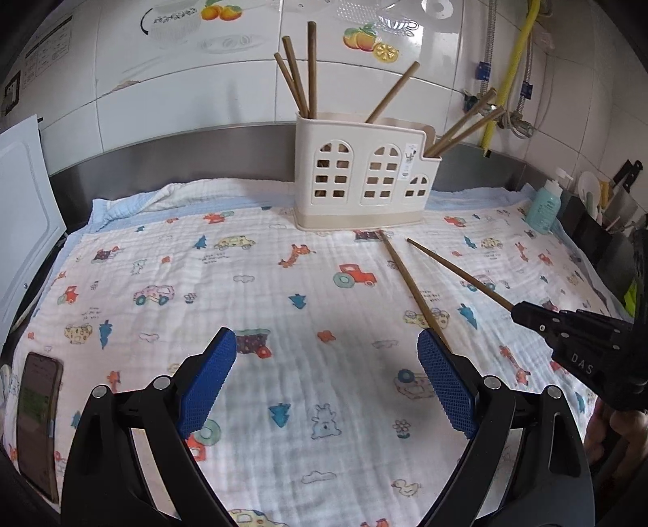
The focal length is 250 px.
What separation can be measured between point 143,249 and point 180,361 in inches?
7.12

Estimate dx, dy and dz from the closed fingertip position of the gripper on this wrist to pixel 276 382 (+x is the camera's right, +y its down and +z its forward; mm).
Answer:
(-38, 55, 38)

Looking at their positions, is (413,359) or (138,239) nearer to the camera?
(413,359)

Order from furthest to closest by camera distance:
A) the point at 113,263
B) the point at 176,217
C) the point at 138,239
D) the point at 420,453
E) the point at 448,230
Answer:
the point at 448,230, the point at 176,217, the point at 138,239, the point at 113,263, the point at 420,453

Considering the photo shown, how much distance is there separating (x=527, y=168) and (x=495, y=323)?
0.538 m

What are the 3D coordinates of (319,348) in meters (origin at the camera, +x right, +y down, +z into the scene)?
(-0.006, 0.070, 0.196)

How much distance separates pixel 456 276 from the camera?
0.275 metres

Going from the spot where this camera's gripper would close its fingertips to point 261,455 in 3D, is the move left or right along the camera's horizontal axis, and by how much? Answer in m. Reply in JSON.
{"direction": "left", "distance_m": 0.043}

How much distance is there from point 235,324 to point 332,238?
16.0 cm

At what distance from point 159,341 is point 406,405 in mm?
212

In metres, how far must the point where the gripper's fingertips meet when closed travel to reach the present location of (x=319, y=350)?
0.073

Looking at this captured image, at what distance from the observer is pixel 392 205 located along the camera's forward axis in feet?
1.053

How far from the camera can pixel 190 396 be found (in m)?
0.064

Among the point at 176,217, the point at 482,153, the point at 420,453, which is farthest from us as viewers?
the point at 482,153

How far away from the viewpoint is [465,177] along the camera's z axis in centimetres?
47.1

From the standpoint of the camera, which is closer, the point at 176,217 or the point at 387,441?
the point at 387,441

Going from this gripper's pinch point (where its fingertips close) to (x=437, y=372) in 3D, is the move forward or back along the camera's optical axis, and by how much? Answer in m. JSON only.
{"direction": "back", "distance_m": 0.042}

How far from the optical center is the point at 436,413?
0.154 m

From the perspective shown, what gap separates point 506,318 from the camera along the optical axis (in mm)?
228

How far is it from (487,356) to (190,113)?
1.661 feet

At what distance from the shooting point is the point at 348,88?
33.8 cm

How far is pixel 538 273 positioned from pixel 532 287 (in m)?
0.051

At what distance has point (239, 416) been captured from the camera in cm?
14.4

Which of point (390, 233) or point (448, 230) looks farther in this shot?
point (448, 230)

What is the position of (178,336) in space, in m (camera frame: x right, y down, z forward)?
(-0.131, 0.065, 0.185)

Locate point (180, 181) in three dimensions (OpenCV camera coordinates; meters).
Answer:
(-0.244, -0.134, 0.347)

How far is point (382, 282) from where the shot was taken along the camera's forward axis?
0.258 m
